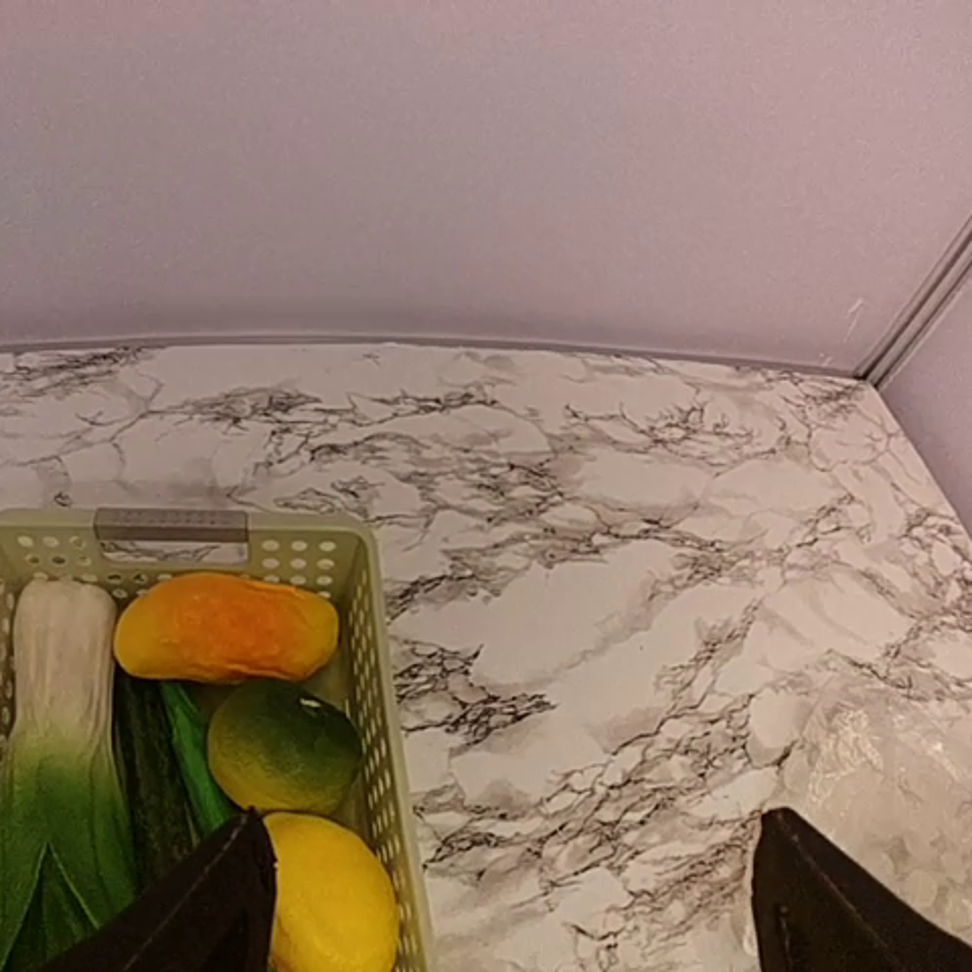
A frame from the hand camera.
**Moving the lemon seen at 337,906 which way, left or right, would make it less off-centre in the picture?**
right

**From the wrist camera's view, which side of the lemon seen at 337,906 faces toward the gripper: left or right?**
right

